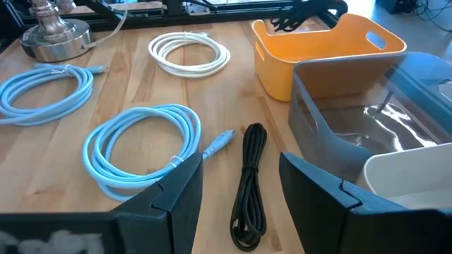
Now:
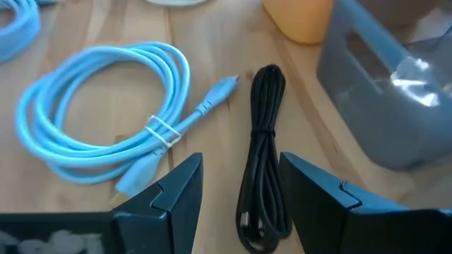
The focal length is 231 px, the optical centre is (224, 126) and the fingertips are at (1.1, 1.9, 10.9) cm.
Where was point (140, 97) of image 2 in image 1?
[165, 143]
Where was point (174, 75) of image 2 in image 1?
[189, 128]
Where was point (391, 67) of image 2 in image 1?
[317, 123]
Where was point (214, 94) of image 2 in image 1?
[217, 142]
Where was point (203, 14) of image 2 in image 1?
[210, 83]
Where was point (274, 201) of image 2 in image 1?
[255, 212]
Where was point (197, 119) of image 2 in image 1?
[205, 159]
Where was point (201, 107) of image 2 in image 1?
[208, 151]
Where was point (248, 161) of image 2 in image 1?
[239, 188]
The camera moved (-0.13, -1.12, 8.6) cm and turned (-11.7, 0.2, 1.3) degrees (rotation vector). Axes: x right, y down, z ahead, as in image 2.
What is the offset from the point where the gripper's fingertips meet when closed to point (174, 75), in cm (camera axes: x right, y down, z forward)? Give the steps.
Same point in image 1: (189, 128)
Lens distortion: small, but there's too little parallax to triangulate reliably
Estimated depth: about 20.5 cm
Right of the camera = (x - centre x) * depth / focal length = (174 - 224) * 20.5 / 231 = -4.4 cm
Down from the camera = (y - centre y) * depth / focal length = (75 - 126) * 20.5 / 231 = -4.5 cm
From the fingertips = (right, down, depth) - fingertips = (-4.4, -4.5, 20.5) - (1.1, 1.9, 10.9) = (-5.5, -6.4, 9.6) cm
If I closed now, would that point be between the fingertips? no
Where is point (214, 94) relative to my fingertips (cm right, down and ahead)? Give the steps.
Same point in image 1: (217, 142)
Lens distortion: small
Without the rotation = (217, 142) rotated by (11.7, -0.2, -1.3) degrees = (216, 95)
Parallax in x = 216 - 214 = 2 px, too small to triangulate
Estimated depth: about 19.6 cm
Right of the camera = (x - centre x) * depth / focal length = (214 - 224) * 19.6 / 231 = -0.8 cm
Down from the camera = (y - centre y) * depth / focal length = (94 - 126) * 19.6 / 231 = -2.7 cm
From the fingertips = (right, down, depth) - fingertips = (-0.8, -2.7, 19.6) - (1.1, 1.9, 10.9) = (-1.9, -4.6, 8.7) cm
If I closed now, would that point be between the fingertips? no
